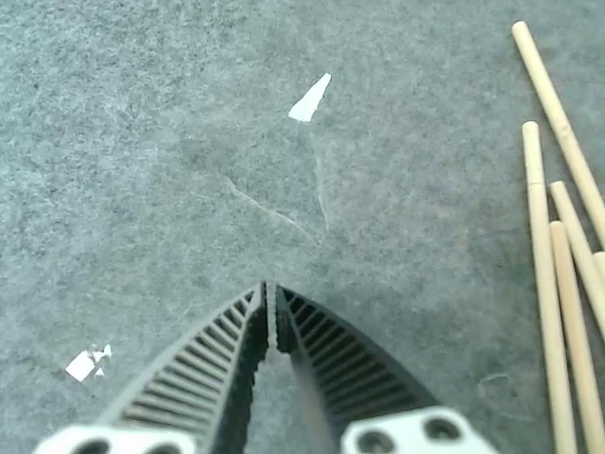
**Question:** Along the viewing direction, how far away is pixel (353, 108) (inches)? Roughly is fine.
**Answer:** 7 inches

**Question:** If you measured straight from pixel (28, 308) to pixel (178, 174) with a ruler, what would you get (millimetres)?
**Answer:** 72 millimetres

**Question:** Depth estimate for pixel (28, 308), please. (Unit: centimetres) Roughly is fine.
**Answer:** 16 centimetres

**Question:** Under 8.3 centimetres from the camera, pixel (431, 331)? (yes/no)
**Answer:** no

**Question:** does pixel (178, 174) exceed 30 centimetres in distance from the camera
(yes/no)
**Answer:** no

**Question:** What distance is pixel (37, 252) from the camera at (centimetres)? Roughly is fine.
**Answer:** 16 centimetres

